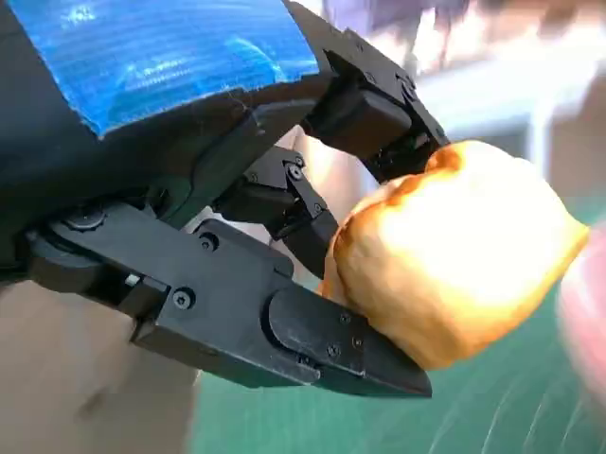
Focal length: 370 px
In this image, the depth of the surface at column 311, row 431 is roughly 26 cm.
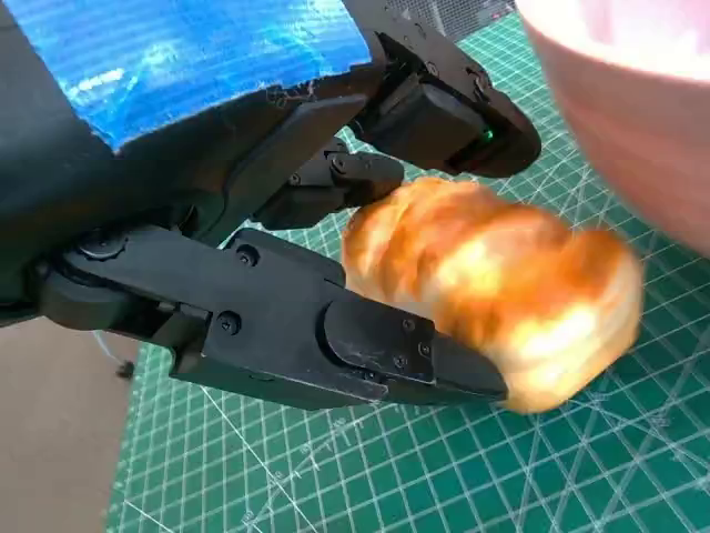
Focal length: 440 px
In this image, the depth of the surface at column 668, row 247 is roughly 15 cm.
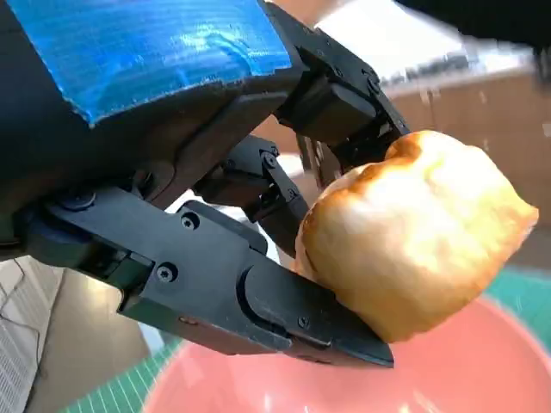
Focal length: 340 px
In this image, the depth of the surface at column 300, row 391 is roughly 25 cm.
